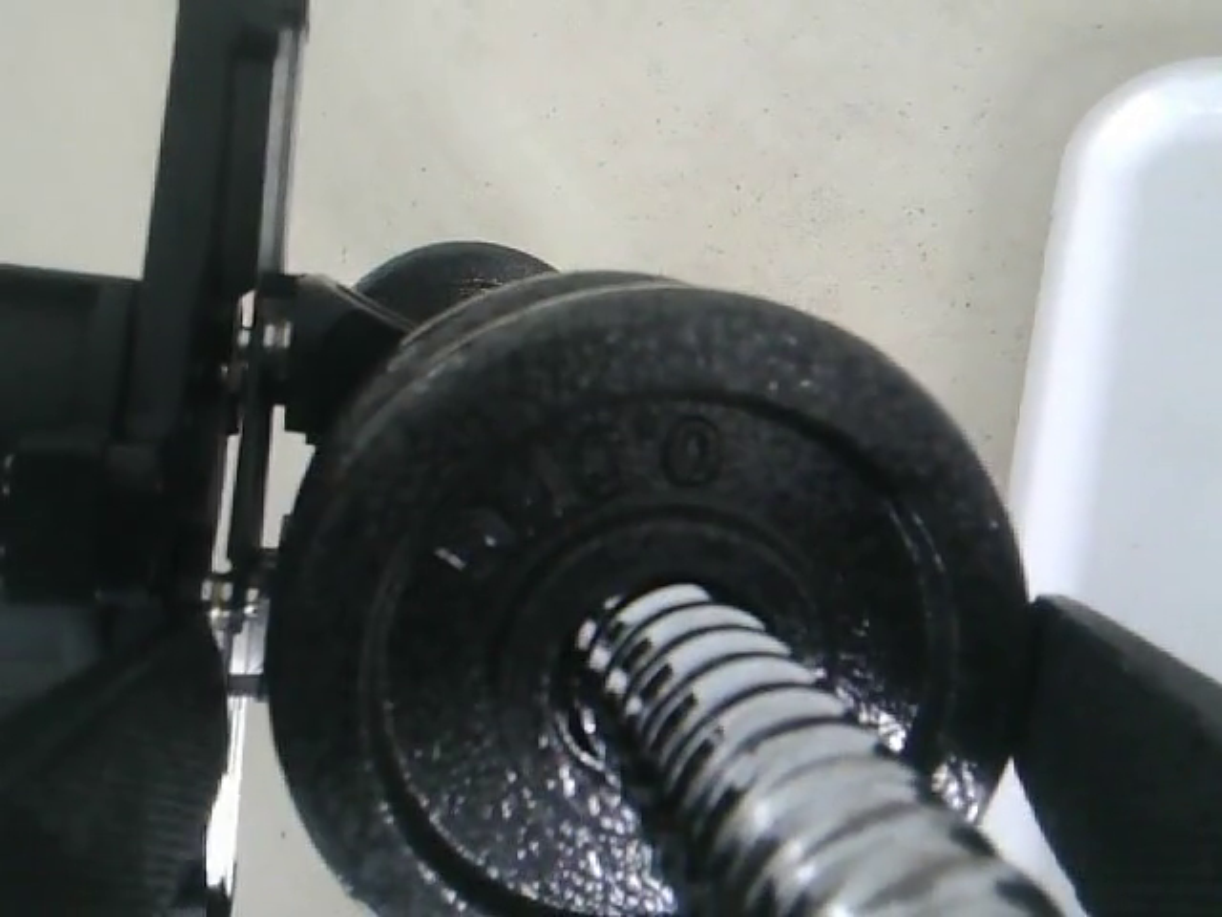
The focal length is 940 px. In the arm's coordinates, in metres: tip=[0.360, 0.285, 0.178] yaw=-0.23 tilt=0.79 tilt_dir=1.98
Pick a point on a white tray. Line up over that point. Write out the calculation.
White tray: pixel (1117, 447)
Going straight down, the gripper lands at: (620, 677)
Error right in the picture ~ 0.055 m
Error up in the picture ~ 0.061 m
Picture right, in the arm's axes = (cos(yaw), sin(yaw)) = (cos(-0.23), sin(-0.23)) = (0.974, -0.228)
Picture up, in the arm's axes = (-sin(yaw), cos(yaw)) = (0.228, 0.974)
Move = error right * picture right + error up * picture up = 0.055 * (0.974, -0.228) + 0.061 * (0.228, 0.974) = (0.067, 0.047) m
Target = tip + move = (0.360, 0.285) + (0.067, 0.047) = (0.427, 0.332) m
Distance to move = sqrt(0.067**2 + 0.047**2) = 0.082 m
Already lined up (within 0.02 m)? 0.082 >= 0.02, so no
